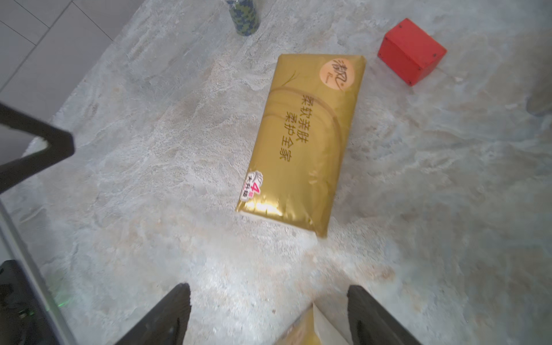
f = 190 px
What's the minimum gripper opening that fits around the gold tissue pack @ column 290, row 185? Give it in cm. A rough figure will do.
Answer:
8
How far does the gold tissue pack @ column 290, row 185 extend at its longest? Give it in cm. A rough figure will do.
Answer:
15
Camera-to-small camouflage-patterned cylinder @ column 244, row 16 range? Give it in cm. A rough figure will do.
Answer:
28
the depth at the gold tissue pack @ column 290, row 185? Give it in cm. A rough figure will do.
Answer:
16
